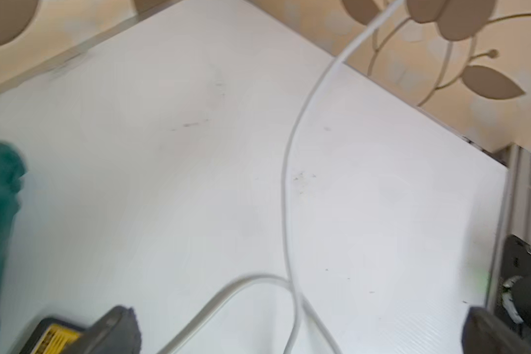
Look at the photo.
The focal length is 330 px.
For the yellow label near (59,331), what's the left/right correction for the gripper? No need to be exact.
Left by 0.22 m.
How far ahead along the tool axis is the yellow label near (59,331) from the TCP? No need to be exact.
~0.13 m.
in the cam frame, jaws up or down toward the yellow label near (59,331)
Down.
